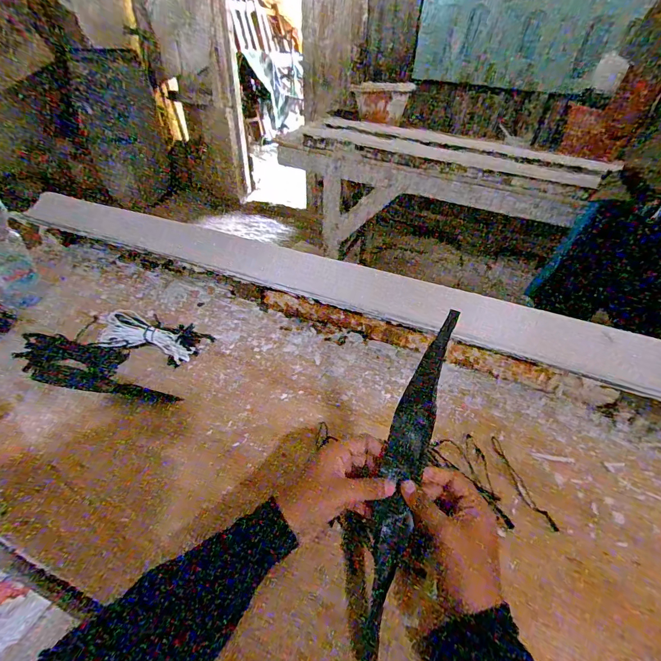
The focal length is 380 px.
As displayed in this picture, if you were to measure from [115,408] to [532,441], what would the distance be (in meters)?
0.554

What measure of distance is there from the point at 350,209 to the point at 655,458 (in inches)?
50.53

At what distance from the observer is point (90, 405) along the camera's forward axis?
50.8cm

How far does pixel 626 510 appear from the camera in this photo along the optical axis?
43.3 centimetres

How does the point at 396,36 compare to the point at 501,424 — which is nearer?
the point at 501,424

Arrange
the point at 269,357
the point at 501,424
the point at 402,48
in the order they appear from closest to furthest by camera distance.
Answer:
1. the point at 501,424
2. the point at 269,357
3. the point at 402,48

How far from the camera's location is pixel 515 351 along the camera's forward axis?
0.556m

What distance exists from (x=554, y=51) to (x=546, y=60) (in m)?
0.043

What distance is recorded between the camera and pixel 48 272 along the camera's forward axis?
663 millimetres

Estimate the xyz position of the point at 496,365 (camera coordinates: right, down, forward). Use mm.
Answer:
(246, 52, 557)

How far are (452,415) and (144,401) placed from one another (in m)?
0.422

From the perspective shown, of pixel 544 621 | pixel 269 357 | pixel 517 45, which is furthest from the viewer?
pixel 517 45

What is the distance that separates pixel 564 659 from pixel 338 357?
16.19 inches

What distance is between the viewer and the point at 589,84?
1587 millimetres

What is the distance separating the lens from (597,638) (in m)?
0.343

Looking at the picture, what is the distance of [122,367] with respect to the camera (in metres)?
0.555

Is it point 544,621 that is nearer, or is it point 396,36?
point 544,621

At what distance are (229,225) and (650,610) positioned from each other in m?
2.728

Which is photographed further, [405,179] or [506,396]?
[405,179]

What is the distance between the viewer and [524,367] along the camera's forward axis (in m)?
0.549

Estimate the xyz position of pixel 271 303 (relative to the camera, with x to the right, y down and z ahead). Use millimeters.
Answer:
(-106, -49, 669)

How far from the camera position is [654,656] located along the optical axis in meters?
0.333

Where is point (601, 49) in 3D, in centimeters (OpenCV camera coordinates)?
(118.2, -122.6, 163.7)
